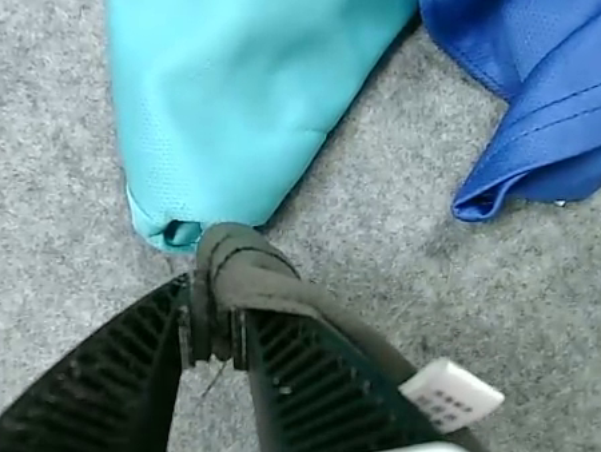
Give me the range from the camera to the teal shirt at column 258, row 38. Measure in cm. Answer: 15.7 centimetres
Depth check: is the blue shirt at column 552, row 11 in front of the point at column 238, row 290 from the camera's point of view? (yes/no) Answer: no
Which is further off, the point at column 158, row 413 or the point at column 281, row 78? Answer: the point at column 281, row 78
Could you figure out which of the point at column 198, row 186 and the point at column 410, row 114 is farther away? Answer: the point at column 410, row 114
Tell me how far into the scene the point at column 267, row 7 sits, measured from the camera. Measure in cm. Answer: 15.5 centimetres
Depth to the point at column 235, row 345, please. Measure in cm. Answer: 12.4 centimetres
